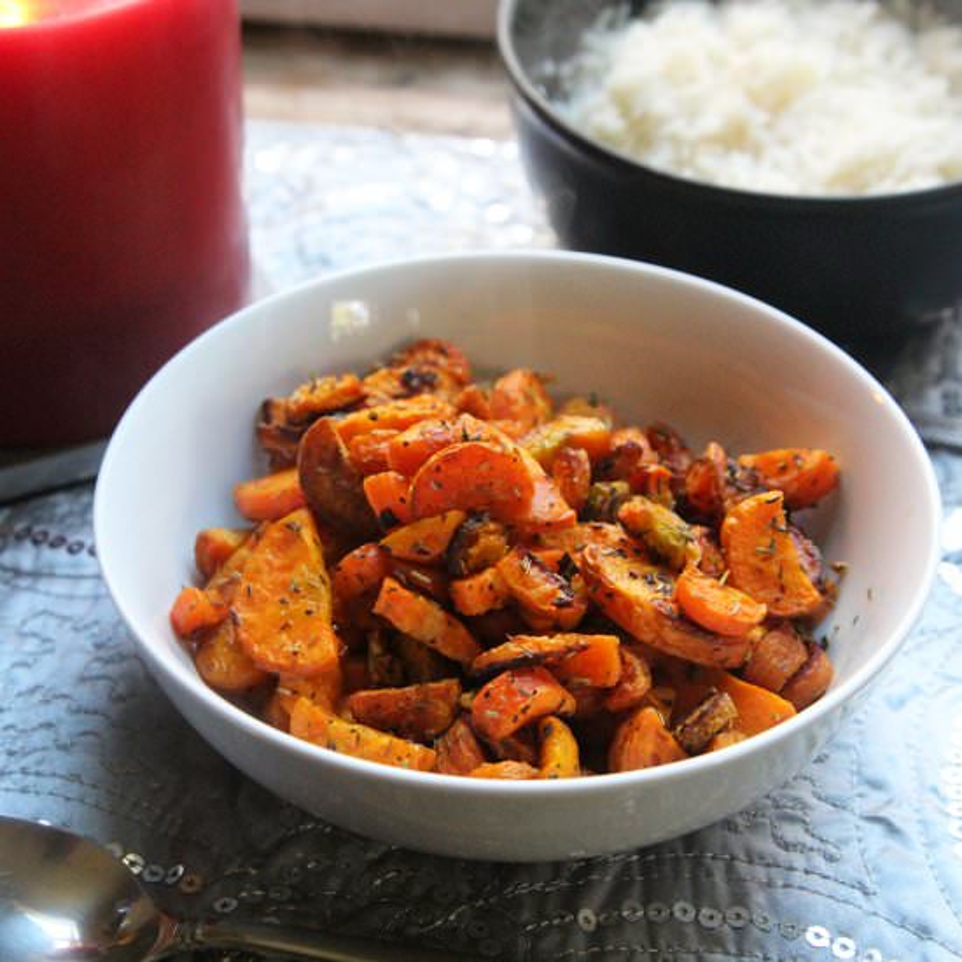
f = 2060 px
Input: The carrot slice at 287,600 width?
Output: about 0.020 m
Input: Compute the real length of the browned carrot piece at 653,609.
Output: about 0.038 m
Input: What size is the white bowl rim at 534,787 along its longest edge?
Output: about 0.153 m
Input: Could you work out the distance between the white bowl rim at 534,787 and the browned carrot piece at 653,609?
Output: about 0.057 m
